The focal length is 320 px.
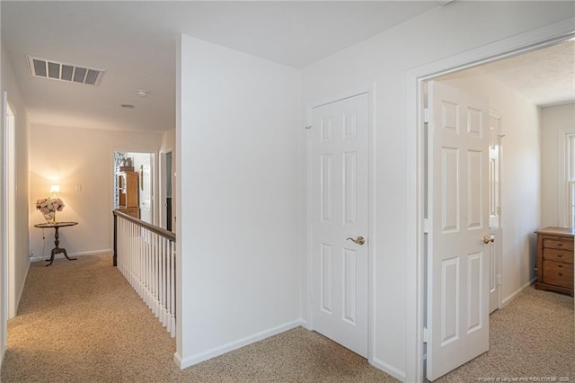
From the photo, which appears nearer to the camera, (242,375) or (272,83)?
(242,375)

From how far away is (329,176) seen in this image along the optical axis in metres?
2.80

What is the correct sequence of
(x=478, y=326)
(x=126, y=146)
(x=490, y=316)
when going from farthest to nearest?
(x=126, y=146), (x=490, y=316), (x=478, y=326)

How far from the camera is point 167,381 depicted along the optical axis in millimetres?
2189

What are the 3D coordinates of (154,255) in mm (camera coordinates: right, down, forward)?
(-1377, 668, 3348)

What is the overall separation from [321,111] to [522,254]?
3.21 meters

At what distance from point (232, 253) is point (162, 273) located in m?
0.96

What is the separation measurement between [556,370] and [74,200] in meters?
7.08

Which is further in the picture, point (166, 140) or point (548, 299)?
point (166, 140)

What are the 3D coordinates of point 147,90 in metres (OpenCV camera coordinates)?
(-1.62, -1.17, 3.73)

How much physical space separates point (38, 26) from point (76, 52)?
0.44 m

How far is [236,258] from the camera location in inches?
105

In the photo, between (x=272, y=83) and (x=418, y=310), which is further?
(x=272, y=83)

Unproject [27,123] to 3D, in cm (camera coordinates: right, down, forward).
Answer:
(-388, -101, 480)

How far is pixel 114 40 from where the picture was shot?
2426mm

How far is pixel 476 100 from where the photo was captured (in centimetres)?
249

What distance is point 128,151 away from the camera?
259 inches

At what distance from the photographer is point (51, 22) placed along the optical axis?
2172 mm

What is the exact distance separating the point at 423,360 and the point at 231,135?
7.17 ft

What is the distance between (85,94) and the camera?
390 cm

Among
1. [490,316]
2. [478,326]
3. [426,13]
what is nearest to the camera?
[426,13]

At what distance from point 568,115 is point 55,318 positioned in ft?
21.3

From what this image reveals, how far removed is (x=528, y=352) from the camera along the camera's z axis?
258 cm
